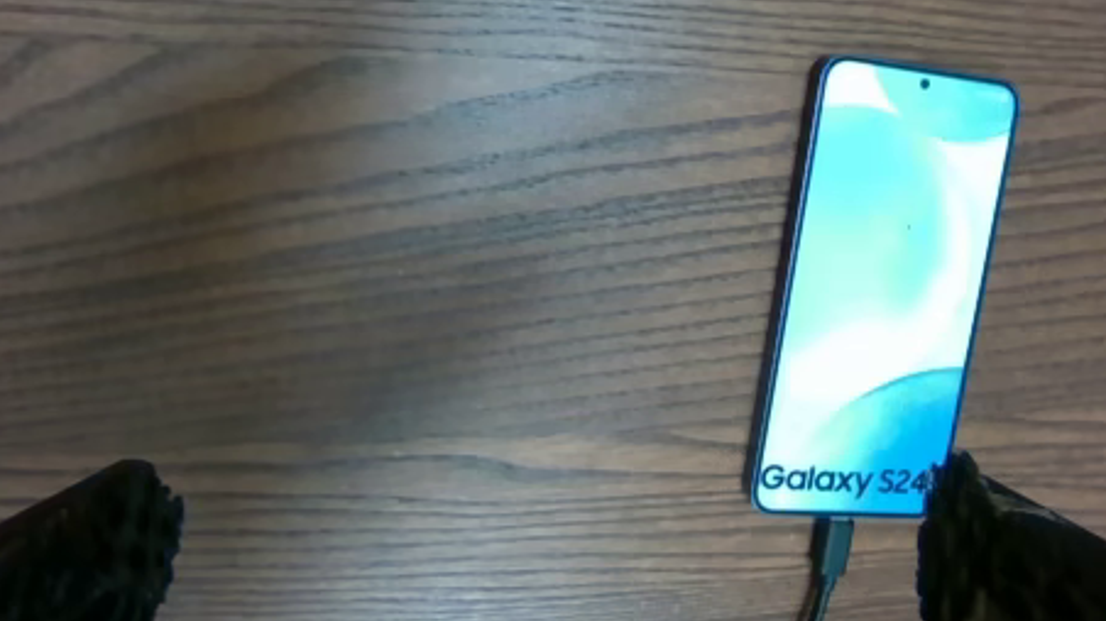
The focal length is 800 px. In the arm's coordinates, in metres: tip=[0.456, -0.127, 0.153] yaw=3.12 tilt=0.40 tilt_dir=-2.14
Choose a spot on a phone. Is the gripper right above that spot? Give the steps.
Phone: at (906, 150)
Going straight down, the gripper lands at: (446, 274)
Gap right in the image: about 0.152 m
Gap up in the image: about 0.040 m
Image right, in the arm's axes = (cos(yaw), sin(yaw)) = (cos(3.12), sin(3.12)) = (-1.000, 0.022)
Image up, in the arm's axes = (-sin(yaw), cos(yaw)) = (-0.022, -1.000)
Move = gap right * image right + gap up * image up = 0.152 * (-1.000, 0.022) + 0.040 * (-0.022, -1.000) = (-0.153, -0.037) m
Target = tip + move = (0.456, -0.127) + (-0.153, -0.037) = (0.303, -0.164) m
Length of the move = sqrt((-0.153)^2 + (-0.037)^2) = 0.157 m
Lined up (within 0.02 m)? 0.157 >= 0.02, so no
